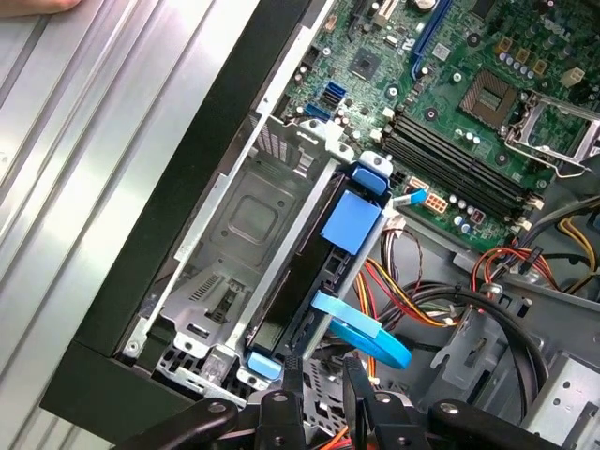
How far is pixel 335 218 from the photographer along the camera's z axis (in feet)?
0.596

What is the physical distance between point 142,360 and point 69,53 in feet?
0.965

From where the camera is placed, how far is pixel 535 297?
0.278m

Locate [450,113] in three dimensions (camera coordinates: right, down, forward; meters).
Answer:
(0.132, -0.102, 0.325)

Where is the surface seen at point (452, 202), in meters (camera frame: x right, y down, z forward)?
(0.131, -0.024, 0.317)

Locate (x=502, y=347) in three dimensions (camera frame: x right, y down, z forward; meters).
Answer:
(0.189, 0.110, 0.344)

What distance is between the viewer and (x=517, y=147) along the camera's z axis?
0.329 m

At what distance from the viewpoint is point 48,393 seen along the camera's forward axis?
0.164m

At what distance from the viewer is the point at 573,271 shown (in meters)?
0.348

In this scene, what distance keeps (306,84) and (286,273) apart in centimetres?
19.4

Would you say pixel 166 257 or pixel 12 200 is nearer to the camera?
pixel 166 257

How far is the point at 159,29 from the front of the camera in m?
0.327

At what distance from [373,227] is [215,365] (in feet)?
0.350

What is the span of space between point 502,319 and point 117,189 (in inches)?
13.12

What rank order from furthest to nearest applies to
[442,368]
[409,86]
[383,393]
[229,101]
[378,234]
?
1. [409,86]
2. [442,368]
3. [378,234]
4. [229,101]
5. [383,393]

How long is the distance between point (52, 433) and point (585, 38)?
1.975ft

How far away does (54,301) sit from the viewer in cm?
33.6

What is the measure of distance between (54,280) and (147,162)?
0.138 metres

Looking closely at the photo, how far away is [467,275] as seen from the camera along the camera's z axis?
0.346 meters

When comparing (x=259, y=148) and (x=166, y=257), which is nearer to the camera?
(x=166, y=257)

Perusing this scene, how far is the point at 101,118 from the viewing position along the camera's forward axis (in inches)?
12.93

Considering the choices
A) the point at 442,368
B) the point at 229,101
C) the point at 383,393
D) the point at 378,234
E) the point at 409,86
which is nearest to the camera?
the point at 383,393

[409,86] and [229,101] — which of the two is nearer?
[229,101]
